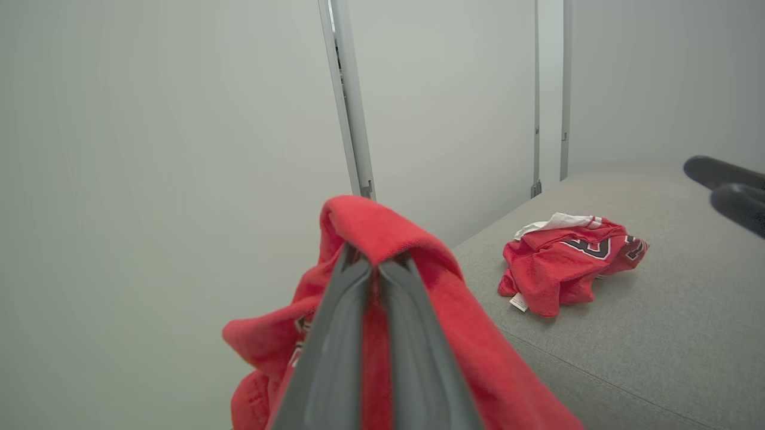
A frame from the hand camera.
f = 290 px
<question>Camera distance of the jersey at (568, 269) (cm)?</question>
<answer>41.6 cm</answer>
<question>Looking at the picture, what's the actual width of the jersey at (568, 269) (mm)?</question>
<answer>136 mm</answer>
